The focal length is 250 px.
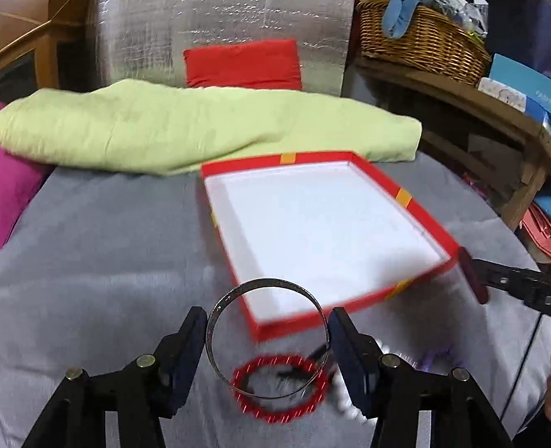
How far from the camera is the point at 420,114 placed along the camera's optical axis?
0.888 metres

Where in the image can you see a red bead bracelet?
(282, 415)

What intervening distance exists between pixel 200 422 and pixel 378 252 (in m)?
0.242

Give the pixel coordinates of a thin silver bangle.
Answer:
(220, 313)

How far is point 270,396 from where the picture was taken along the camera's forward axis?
5.89 inches

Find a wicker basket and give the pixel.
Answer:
(419,41)

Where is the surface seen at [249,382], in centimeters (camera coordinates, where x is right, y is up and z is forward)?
(-1.8, -11.4, 15.7)

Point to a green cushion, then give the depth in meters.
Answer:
(182,127), 0.373 meters

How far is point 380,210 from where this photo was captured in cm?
33.5

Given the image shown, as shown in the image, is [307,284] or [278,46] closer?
[307,284]

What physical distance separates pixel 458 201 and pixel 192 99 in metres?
0.577

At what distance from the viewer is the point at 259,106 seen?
1.461 ft

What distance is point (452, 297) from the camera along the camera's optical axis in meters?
0.227

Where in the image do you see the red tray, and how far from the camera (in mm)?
(327, 239), 278 mm

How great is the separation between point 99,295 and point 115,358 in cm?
7.3

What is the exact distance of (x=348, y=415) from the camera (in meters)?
0.134

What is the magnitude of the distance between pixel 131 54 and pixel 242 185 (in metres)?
0.829

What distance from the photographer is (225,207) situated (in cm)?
31.4

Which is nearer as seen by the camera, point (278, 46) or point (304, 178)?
point (304, 178)

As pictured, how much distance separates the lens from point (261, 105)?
447mm

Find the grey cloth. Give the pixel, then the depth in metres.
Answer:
(99,252), 0.240 metres

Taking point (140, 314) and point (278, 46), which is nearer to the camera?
point (140, 314)

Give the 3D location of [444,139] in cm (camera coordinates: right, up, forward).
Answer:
(66.7, 35.0, 80.3)
